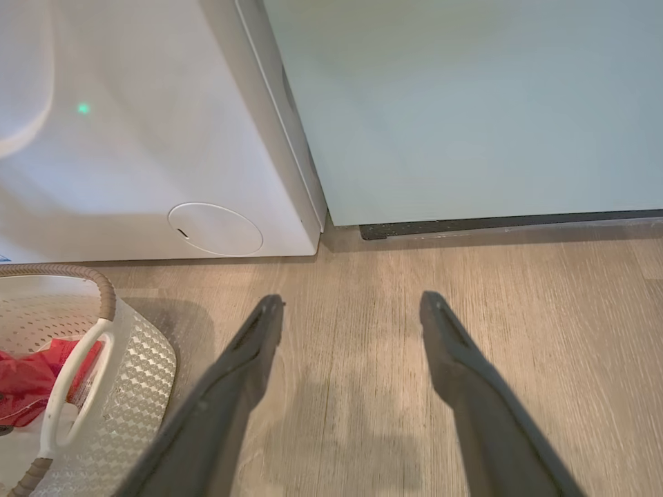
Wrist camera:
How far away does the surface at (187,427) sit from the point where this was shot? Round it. 6 centimetres
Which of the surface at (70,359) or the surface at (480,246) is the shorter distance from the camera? the surface at (70,359)
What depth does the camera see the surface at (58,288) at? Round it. 37 centimetres
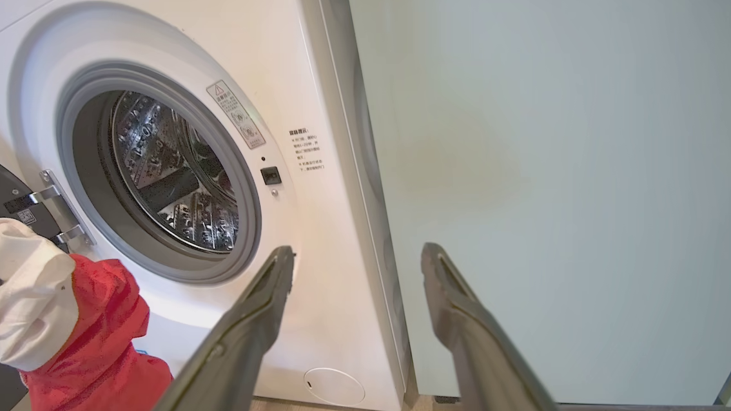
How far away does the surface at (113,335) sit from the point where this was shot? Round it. 27 centimetres
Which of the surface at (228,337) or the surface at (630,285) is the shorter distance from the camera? the surface at (228,337)
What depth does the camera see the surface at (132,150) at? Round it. 58 centimetres
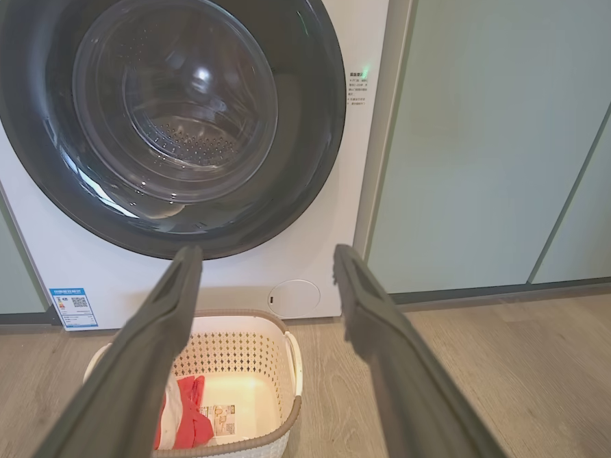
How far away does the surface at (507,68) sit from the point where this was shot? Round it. 53 centimetres
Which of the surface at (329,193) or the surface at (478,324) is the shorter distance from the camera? the surface at (329,193)
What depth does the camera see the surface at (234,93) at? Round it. 48 centimetres
